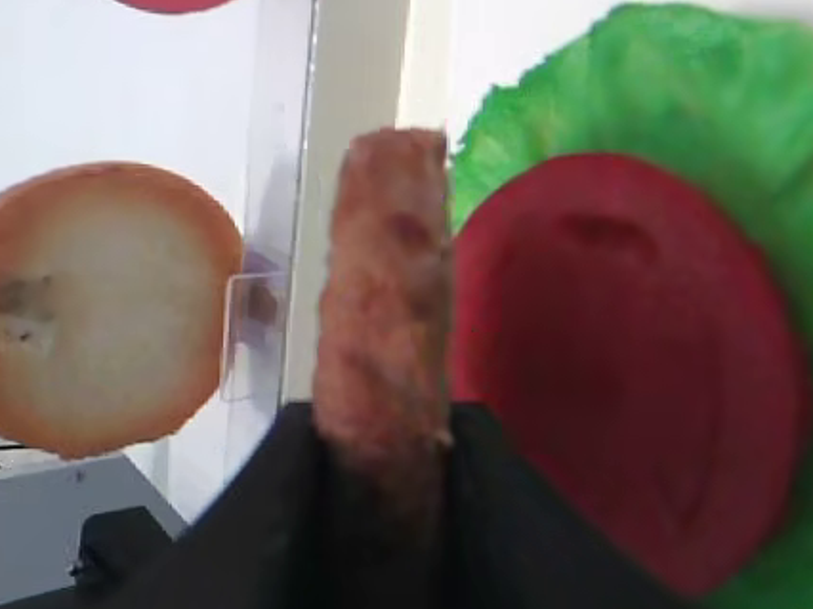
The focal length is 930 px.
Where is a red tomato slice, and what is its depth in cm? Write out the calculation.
Pixel: (623, 338)
Edge pixels: (481, 205), (789, 490)
Apparent size = √((789 − 481)² + (490 − 205)²) = 420 px
Actual size ≈ 7.4 cm
Depth = focal length × actual size / apparent size = 930 × 7.4 / 420 = 16.4 cm
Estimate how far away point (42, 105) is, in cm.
53.3
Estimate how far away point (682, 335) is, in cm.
14.3
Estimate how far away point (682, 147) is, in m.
0.153
